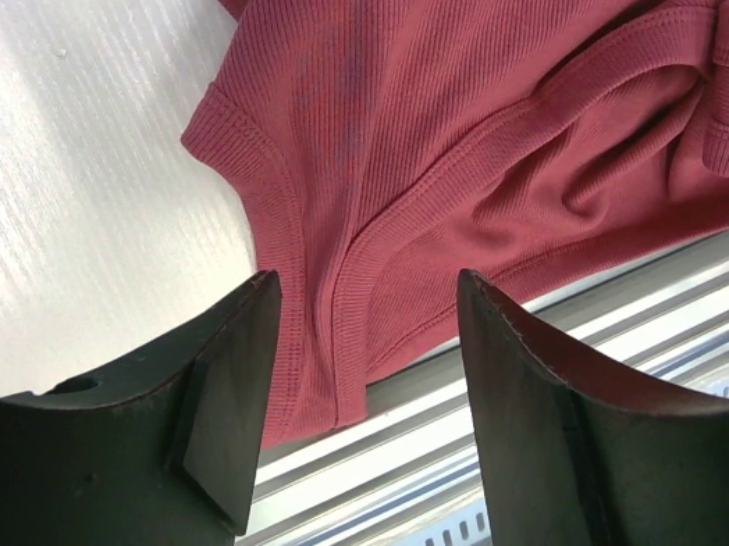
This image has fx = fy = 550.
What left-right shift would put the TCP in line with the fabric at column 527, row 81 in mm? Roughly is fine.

Right 59 millimeters.

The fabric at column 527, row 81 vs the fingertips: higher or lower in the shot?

Higher.

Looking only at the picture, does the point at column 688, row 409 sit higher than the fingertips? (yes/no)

No.

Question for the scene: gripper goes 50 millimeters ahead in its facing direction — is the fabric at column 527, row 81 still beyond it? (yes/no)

Yes.

